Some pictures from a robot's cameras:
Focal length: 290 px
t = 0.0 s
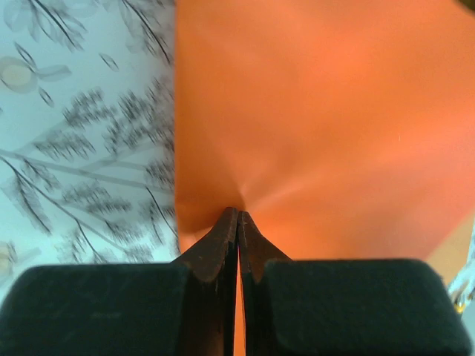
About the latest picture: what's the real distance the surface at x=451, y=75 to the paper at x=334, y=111 About 10.5 centimeters.
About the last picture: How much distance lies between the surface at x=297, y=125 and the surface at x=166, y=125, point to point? About 6.9 centimeters.
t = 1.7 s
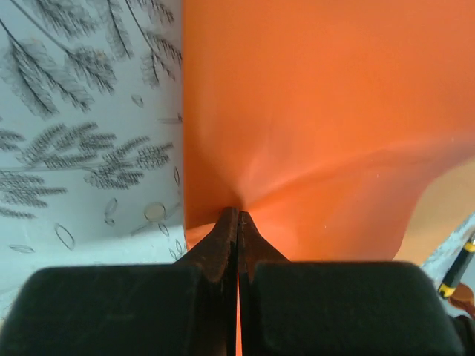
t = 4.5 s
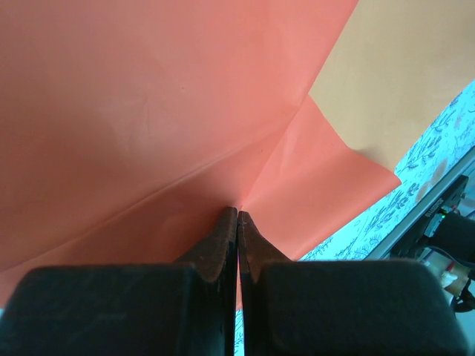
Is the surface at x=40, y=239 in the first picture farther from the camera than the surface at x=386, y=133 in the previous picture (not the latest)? No.
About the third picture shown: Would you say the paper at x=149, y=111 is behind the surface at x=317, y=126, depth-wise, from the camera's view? No.
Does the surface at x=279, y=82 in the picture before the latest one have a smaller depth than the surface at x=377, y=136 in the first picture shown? Yes.
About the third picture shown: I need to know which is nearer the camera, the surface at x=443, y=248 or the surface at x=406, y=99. The surface at x=406, y=99.
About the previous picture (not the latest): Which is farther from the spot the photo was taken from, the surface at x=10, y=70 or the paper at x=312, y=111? The paper at x=312, y=111.
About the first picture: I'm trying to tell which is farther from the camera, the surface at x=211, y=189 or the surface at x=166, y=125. The surface at x=211, y=189.
